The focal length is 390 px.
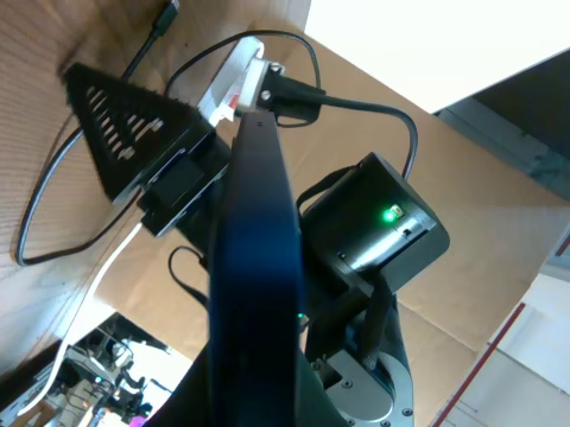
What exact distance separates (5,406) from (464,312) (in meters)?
0.919

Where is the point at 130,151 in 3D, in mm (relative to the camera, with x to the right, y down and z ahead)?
(-80, -32, 194)

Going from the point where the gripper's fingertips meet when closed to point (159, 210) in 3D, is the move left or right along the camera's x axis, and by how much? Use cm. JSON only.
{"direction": "left", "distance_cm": 6.1}

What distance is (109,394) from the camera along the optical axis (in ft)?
7.145

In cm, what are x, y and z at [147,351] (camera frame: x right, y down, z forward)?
(-108.5, 109.2, 296.5)

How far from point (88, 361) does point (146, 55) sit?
275.4 cm

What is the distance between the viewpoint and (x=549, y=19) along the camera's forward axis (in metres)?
0.501

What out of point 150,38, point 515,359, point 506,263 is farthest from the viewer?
point 515,359

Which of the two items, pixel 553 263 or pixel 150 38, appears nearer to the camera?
pixel 150 38

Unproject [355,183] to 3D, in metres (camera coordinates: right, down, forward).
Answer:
(0.040, -0.017, 0.225)

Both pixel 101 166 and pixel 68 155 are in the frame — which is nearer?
pixel 101 166

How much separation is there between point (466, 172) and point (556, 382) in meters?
2.538

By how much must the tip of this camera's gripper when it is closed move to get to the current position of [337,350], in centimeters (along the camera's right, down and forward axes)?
(3.8, 4.5, 13.0)

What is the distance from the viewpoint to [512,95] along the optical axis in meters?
0.860

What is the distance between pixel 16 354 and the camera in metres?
0.440

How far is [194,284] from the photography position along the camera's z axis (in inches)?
37.89

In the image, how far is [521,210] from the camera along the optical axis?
94.5cm

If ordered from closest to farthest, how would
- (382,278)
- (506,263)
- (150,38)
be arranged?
(382,278) < (150,38) < (506,263)

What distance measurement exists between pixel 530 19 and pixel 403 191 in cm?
46.1

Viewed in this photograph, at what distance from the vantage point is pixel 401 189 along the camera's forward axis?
21.2 cm

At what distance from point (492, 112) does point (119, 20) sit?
0.987 m

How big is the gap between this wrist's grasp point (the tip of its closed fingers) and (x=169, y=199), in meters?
0.130

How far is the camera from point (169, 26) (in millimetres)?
296

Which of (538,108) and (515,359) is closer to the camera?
(538,108)

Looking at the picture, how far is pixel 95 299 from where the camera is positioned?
64.8 cm

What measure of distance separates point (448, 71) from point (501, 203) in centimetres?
37.9

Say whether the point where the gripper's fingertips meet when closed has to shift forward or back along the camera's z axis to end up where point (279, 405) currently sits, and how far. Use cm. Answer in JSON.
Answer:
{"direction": "back", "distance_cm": 3.7}
